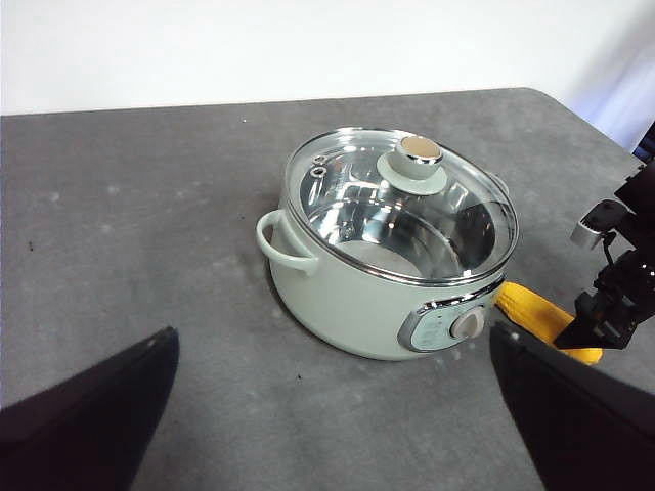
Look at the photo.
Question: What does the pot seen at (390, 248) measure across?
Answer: Probably around 21.7 centimetres.

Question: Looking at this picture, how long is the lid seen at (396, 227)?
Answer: 23.5 centimetres, roughly.

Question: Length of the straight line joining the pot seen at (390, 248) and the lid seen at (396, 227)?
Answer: Roughly 3.1 centimetres.

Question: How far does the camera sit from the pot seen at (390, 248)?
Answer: It's roughly 59.3 centimetres from the lens.

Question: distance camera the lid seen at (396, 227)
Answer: Somewhere near 57.6 centimetres.

